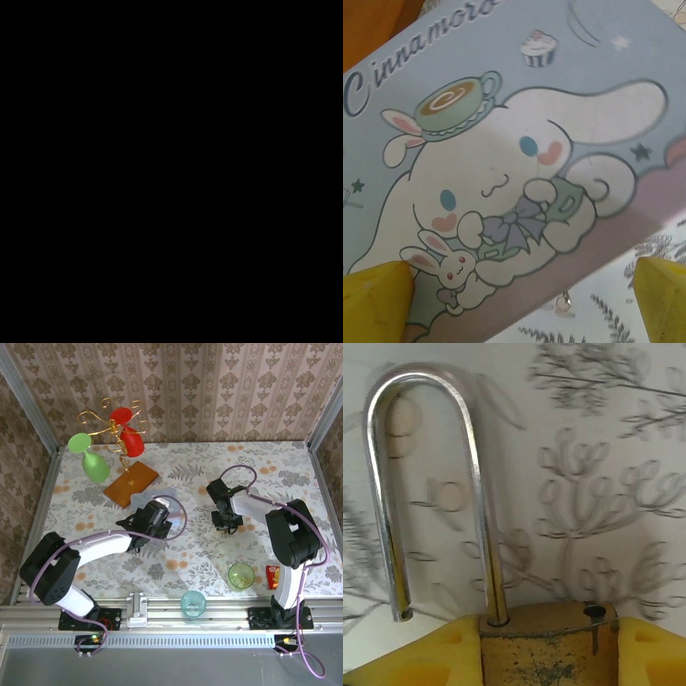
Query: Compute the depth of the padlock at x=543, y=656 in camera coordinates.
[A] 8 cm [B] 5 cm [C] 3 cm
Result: [A]
